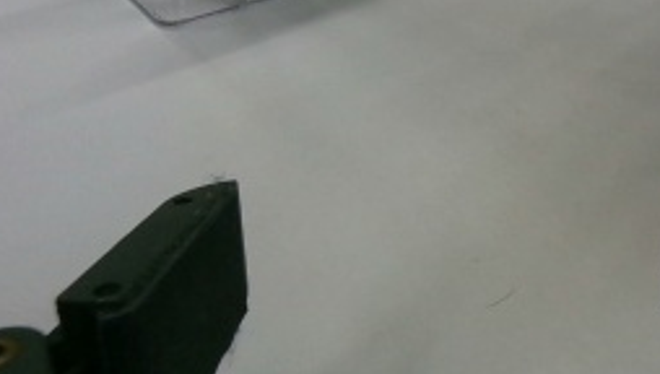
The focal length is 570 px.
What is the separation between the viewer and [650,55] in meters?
0.31

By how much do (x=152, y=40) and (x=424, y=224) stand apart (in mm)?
147

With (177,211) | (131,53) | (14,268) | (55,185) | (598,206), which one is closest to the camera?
(177,211)

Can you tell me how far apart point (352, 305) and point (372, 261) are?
19 mm

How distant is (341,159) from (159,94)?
0.08 m

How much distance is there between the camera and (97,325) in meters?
0.07

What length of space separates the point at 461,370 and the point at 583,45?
0.22 meters

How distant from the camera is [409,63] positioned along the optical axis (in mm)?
271

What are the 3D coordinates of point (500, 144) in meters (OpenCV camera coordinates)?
(0.075, -0.019, 0.240)

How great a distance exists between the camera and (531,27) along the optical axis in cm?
31.1

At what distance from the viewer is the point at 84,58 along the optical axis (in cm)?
24.4

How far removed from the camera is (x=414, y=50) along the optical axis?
280mm

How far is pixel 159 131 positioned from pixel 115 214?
0.04 m

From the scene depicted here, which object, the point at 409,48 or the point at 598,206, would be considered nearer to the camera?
the point at 598,206

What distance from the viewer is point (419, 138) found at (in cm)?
23.6

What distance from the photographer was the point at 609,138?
9.90 inches

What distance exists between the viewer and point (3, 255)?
181 mm

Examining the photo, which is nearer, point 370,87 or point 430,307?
point 430,307

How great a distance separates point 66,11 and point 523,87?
0.700ft

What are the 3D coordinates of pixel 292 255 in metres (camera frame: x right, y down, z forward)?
(-0.012, 0.023, 0.191)

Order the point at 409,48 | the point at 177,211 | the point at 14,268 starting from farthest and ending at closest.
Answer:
the point at 409,48 > the point at 14,268 > the point at 177,211

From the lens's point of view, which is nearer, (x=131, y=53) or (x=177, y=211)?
(x=177, y=211)

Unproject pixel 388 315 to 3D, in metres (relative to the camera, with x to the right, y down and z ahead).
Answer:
(0.019, 0.041, 0.179)
